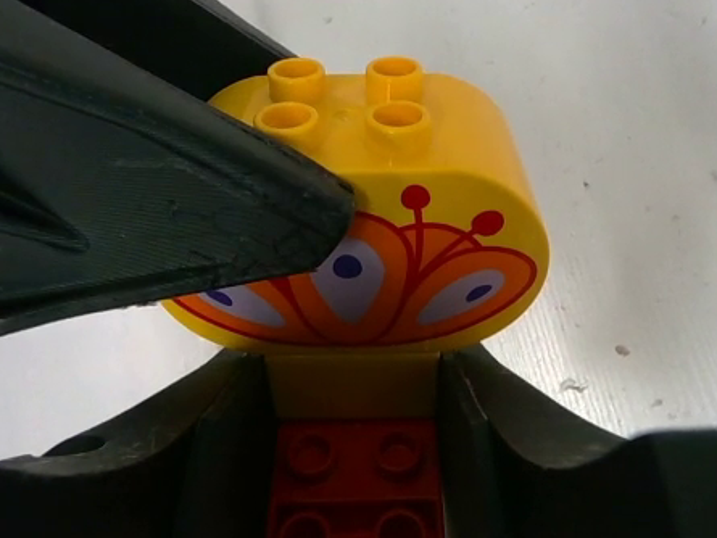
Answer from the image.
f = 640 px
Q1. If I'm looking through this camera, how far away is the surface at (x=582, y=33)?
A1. The distance between the lens and the surface at (x=582, y=33) is 25 centimeters.

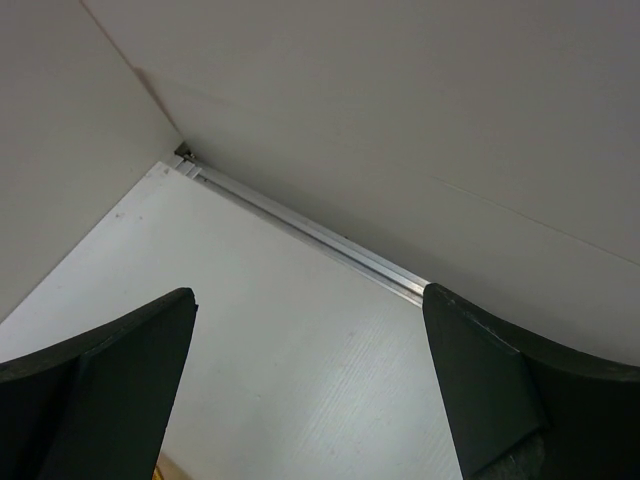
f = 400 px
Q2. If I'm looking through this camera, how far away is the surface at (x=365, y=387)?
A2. The distance between the lens and the surface at (x=365, y=387) is 41 centimeters.

